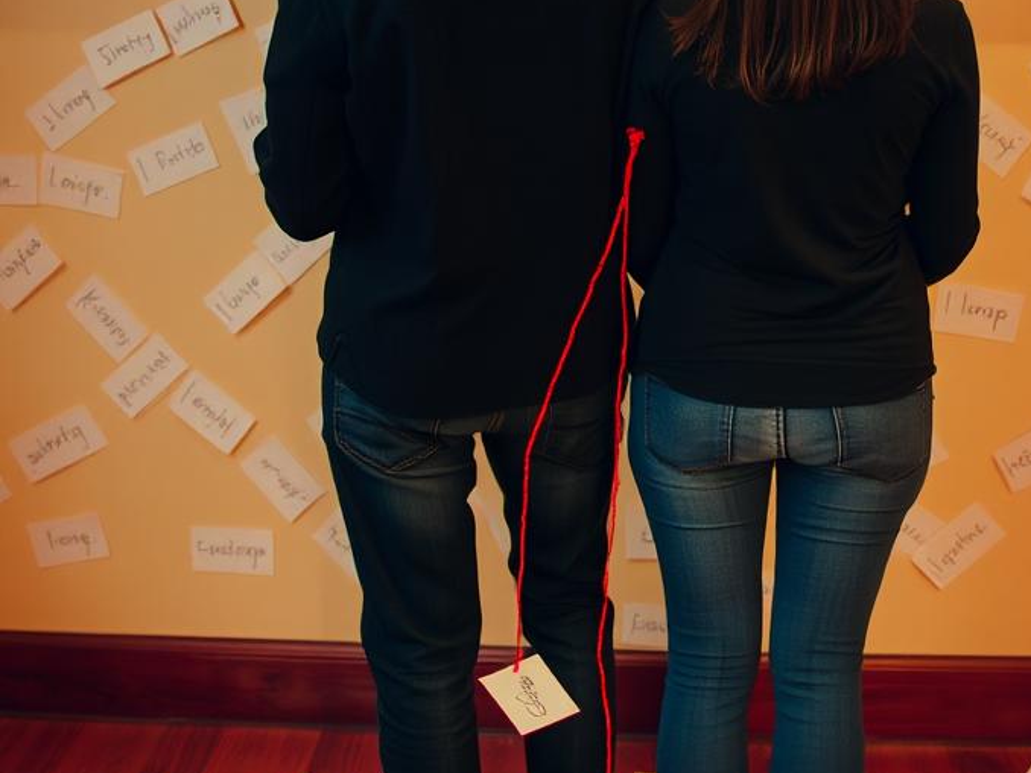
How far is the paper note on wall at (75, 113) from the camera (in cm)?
200.6
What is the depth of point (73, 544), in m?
2.230
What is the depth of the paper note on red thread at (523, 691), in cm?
152.6
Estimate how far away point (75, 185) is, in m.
2.039
